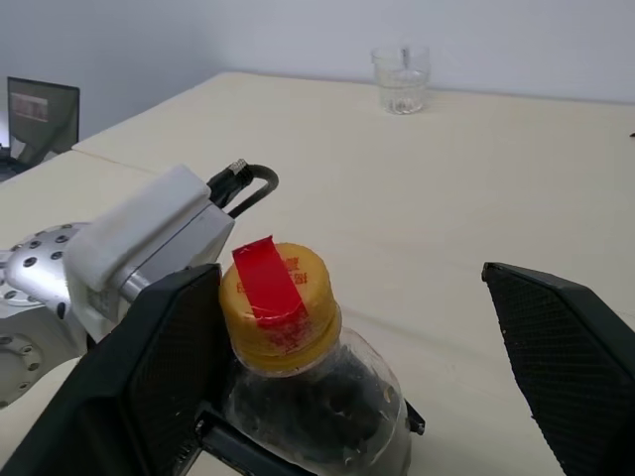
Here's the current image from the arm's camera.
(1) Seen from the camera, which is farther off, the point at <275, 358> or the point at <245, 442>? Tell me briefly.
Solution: The point at <245, 442>, by depth.
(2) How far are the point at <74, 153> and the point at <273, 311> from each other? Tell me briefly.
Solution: roughly 28.0 inches
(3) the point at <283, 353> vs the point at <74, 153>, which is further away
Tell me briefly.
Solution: That's the point at <74, 153>.
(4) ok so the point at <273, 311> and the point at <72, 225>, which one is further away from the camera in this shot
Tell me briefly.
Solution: The point at <72, 225> is the more distant one.
